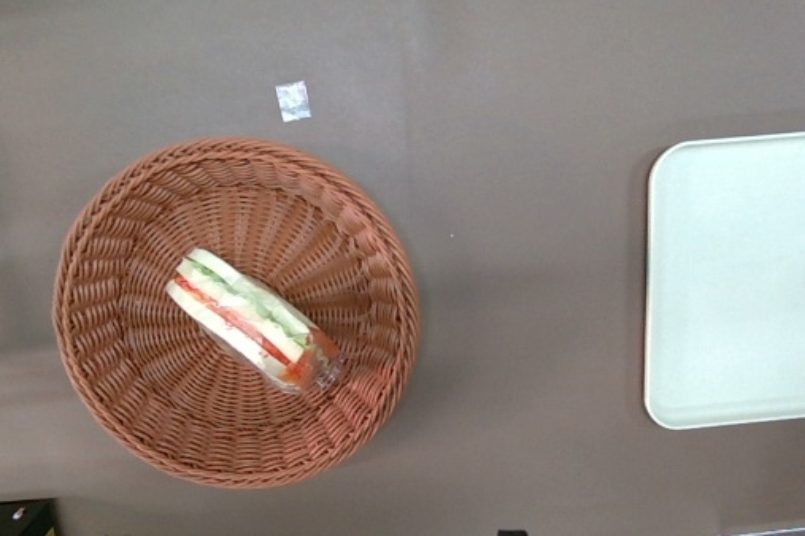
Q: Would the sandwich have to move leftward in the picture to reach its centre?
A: No
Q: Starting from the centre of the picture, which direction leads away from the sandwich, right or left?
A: Right
